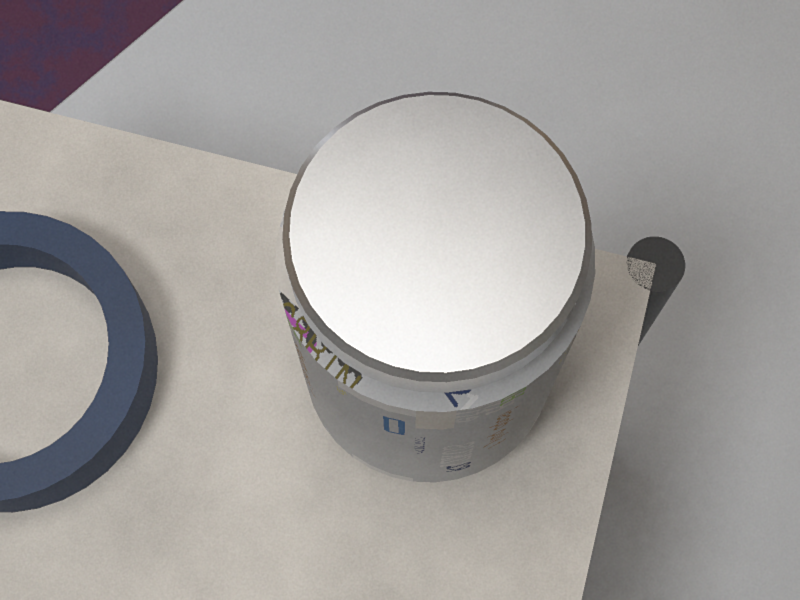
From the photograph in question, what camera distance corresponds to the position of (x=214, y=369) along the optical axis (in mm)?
456

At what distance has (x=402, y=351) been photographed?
0.318 m

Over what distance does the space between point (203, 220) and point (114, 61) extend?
1.189 feet

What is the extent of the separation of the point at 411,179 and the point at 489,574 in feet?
0.532

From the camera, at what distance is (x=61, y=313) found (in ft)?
1.517

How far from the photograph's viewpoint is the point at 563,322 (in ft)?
1.060

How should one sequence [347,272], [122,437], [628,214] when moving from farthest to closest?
[628,214]
[122,437]
[347,272]

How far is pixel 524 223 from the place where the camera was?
0.328 m

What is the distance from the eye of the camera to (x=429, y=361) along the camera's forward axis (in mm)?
318

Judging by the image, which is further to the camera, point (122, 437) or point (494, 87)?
point (494, 87)

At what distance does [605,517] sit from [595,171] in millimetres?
206

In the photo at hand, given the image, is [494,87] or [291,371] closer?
[291,371]

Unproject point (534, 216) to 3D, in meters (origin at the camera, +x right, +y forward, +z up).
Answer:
(0.034, 0.329, 0.021)

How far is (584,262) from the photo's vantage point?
0.326m

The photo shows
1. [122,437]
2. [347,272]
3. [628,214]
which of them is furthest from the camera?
[628,214]

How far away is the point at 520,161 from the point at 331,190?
0.161ft

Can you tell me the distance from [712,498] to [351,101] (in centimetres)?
31.5

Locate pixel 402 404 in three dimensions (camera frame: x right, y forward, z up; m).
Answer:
(0.001, 0.334, -0.027)

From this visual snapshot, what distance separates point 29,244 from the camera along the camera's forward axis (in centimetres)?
44.5

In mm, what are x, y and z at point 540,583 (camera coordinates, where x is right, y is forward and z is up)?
(47, 434, -95)

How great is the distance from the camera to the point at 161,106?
2.593ft

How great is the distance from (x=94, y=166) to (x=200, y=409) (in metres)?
0.101
